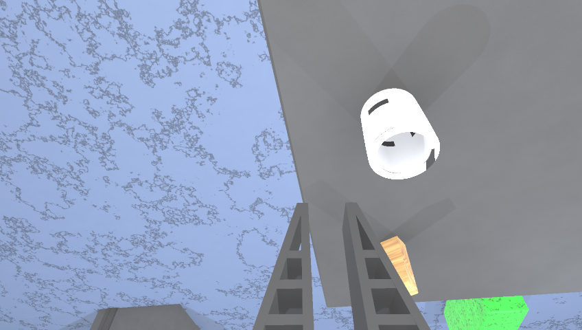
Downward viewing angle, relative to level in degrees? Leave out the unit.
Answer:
49
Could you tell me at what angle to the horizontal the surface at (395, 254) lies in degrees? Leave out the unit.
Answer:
90
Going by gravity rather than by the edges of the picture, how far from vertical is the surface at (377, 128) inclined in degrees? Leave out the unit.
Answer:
1
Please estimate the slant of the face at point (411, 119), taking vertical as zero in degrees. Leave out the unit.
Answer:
1
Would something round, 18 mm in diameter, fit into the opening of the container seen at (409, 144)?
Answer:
Yes.
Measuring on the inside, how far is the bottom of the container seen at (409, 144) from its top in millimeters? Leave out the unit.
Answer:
40
